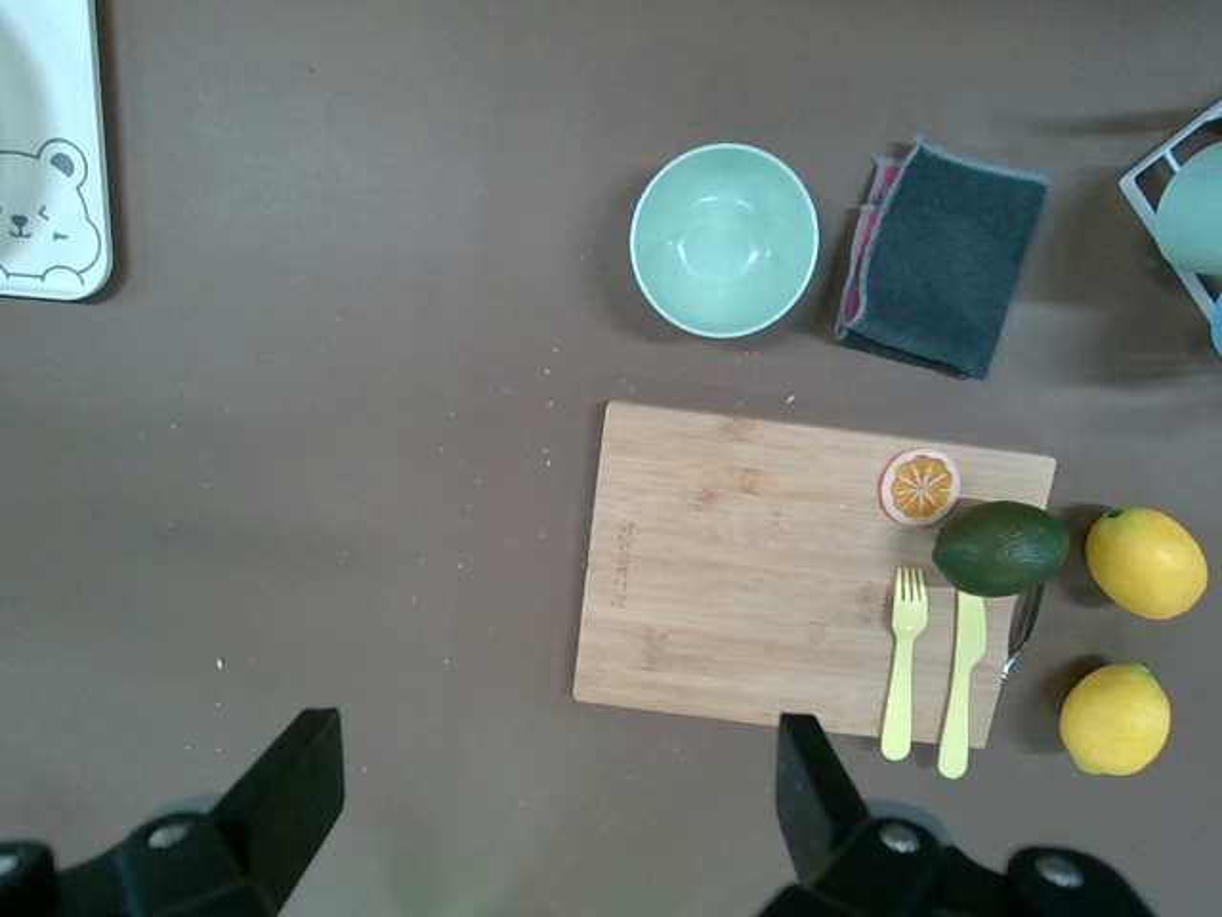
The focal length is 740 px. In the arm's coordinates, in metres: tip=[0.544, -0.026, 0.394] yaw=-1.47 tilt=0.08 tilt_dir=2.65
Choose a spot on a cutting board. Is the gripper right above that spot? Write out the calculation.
Cutting board: pixel (749, 553)
Where the gripper would land: (618, 448)
Gap right in the picture ≈ 0.096 m
Gap up in the picture ≈ -0.080 m
Picture right, in the arm's axes = (cos(yaw), sin(yaw)) = (cos(-1.47), sin(-1.47)) = (0.101, -0.995)
Picture up, in the arm's axes = (-sin(yaw), cos(yaw)) = (0.995, 0.101)
Move = gap right × picture right + gap up × picture up = 0.096 × (0.101, -0.995) + (-0.080) × (0.995, 0.101) = (-0.070, -0.104) m
New position = tip + move = (0.544, -0.026) + (-0.070, -0.104) = (0.474, -0.130) m
Length of the move = √((-0.070)² + (-0.104)²) = 0.125 m
Lined up (within 0.02 m)? 0.125 ≥ 0.02, so no
